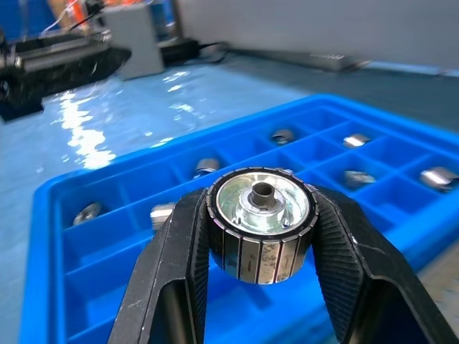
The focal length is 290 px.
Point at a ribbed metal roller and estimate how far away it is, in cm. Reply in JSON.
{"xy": [263, 211], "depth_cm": 8.4}
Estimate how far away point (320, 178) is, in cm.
25.5
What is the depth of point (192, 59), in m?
0.915
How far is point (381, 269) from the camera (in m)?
0.060
